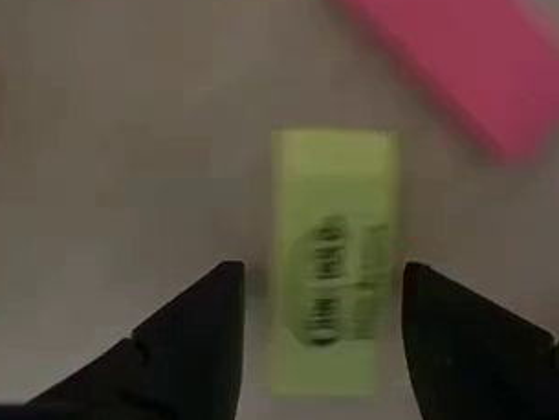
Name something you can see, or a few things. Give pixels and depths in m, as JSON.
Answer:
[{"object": "yellow-green eraser", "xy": [330, 259], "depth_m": 0.111}, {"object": "pink eraser", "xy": [451, 15], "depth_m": 0.098}]

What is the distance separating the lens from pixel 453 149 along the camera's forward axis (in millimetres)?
109

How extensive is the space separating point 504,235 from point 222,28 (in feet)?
0.22

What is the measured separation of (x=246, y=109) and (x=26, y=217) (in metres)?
0.04

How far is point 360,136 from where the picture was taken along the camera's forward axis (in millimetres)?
105

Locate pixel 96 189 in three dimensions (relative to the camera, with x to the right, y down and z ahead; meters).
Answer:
(-0.033, -0.004, 0.106)

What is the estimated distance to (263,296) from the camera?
0.12 metres

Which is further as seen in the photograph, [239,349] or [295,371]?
[295,371]

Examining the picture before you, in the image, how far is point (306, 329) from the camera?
0.12 m

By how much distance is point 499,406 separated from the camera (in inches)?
2.74

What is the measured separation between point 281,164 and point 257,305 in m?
0.03

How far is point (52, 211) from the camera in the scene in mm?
107

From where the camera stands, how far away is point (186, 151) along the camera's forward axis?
105 millimetres

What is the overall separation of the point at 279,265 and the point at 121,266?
0.097ft

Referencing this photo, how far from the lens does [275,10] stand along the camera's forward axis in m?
0.10

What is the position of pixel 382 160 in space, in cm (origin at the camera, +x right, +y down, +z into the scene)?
(1.8, -0.9, 10.6)
